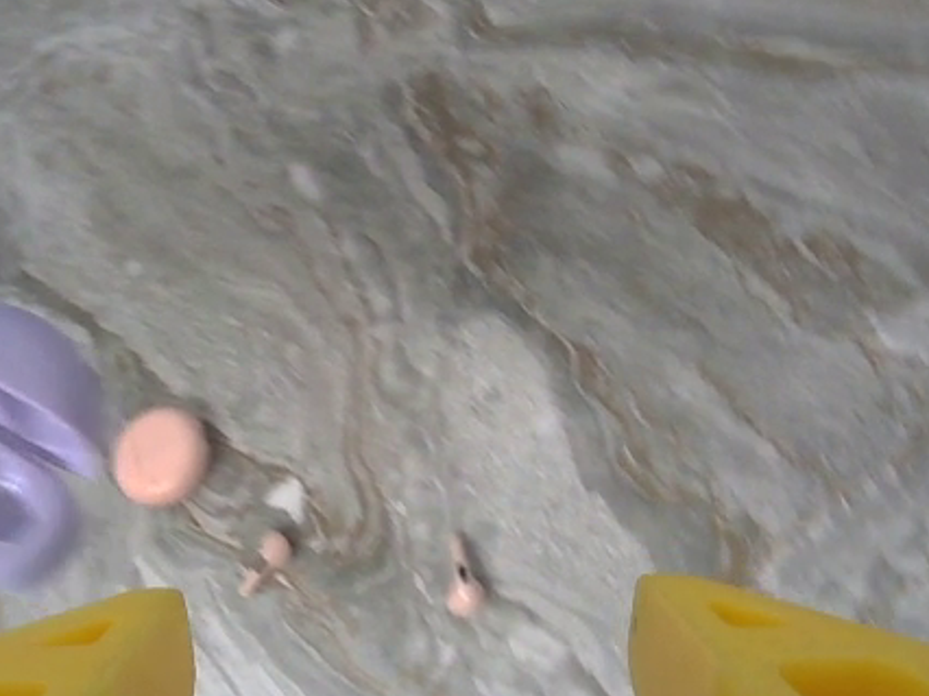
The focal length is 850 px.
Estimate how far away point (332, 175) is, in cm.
48.0
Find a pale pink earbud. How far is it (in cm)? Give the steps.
Pixel: (273, 553)
Edge pixels: (257, 590), (282, 534)
Apparent size = √((282 − 257)² + (590 − 534)²) = 61 px
Actual size ≈ 2.8 cm
Distance = focal length × actual size / apparent size = 850 × 2.8 / 61 = 39.0 cm
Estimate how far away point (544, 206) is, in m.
0.43
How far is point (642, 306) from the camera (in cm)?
38.7
